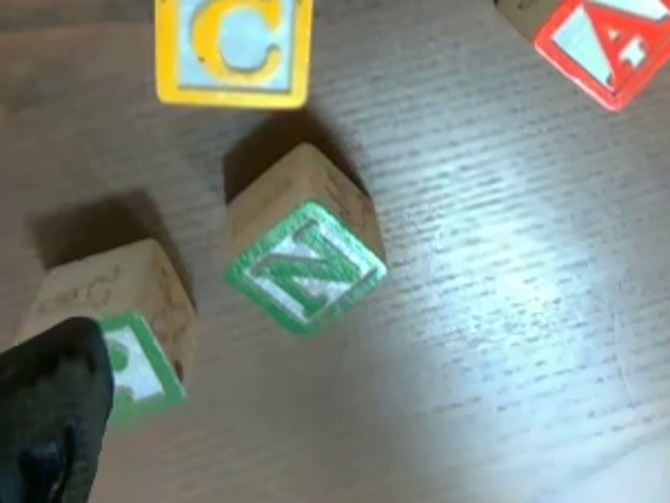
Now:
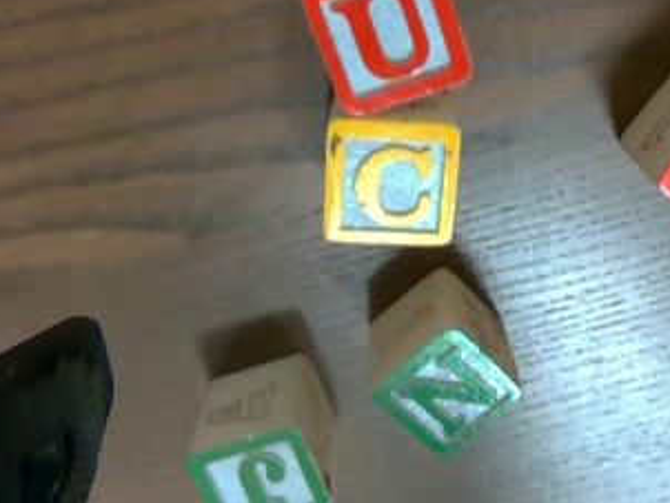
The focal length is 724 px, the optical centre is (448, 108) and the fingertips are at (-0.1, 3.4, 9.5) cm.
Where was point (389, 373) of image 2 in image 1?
[241, 250]
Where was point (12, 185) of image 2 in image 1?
out of view
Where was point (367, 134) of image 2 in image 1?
out of view
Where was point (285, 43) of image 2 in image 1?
out of view
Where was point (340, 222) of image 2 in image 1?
[176, 80]
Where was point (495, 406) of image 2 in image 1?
[359, 284]
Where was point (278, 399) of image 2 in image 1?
[121, 285]
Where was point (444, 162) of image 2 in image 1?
[295, 12]
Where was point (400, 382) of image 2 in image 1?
[253, 259]
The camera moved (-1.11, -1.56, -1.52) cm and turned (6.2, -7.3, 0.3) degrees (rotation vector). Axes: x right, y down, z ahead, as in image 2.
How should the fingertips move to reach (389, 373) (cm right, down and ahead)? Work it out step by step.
Match in image 1: (241, 250)
Lens distortion: small
Corrected for the turn = (241, 250) rotated by (-6.2, 7.3, -0.3) degrees = (335, 329)
Parallax in x = 335 - 389 = -54 px
Pixels from centre = 335 - 448 = -113 px
Depth = (focal length * move right - pixels from centre * move ahead) / parallax = (724 * (-1.11) - (-113) * (-1.52)) / (-54) = (-803.64 - 171.76) / (-54) = -975.4 / (-54) = 18.1 cm
Right of the camera = (x - centre x) * depth / focal length = (389 - 448) * 18.1 / 724 = -1.5 cm
Down from the camera = (y - centre y) * depth / focal length = (373 - 108) * 18.1 / 724 = 6.6 cm
Offset = (right, down, depth) - fingertips = (-1.5, 6.6, 18.1) - (-0.1, 3.4, 9.5) = (-1.4, 3.2, 8.6) cm
Would closing now pinch that exact spot? no
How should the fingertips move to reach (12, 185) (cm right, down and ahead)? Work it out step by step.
Match in image 1: out of view, so can't triangulate
Estimated depth ≈ 18.7 cm
Right of the camera = (x - centre x) * depth / focal length = (12 - 448) * 18.7 / 724 = -11.3 cm
Down from the camera = (y - centre y) * depth / focal length = (185 - 108) * 18.7 / 724 = 2.0 cm
Offset = (right, down, depth) - fingertips = (-11.3, 2.0, 18.7) - (-0.1, 3.4, 9.5) = (-11.2, -1.4, 9.2) cm
Would closing now pinch that exact spot? no
